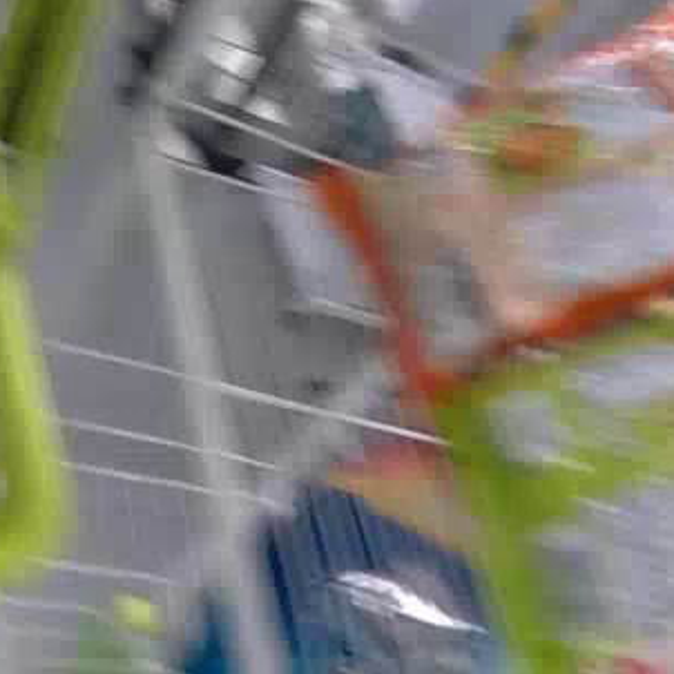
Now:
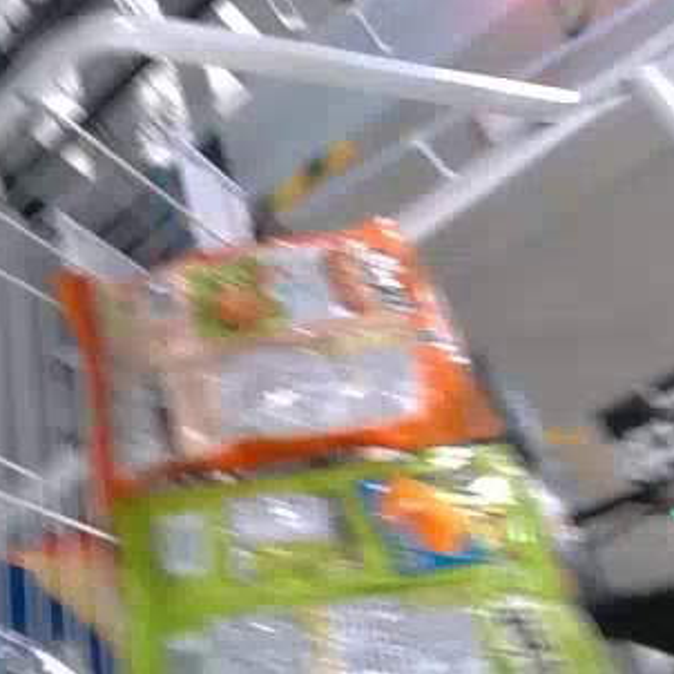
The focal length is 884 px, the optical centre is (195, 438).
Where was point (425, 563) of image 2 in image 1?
out of view
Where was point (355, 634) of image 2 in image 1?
out of view
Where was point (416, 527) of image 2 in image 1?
out of view
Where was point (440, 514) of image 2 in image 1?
out of view
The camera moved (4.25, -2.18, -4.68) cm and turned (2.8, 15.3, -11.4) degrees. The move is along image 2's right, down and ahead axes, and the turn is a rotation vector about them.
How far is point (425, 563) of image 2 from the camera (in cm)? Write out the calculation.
Match in image 1: out of view, so can't triangulate
Estimated depth: about 43.6 cm
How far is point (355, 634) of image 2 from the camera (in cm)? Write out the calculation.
Match in image 1: out of view, so can't triangulate
Estimated depth: about 41.3 cm
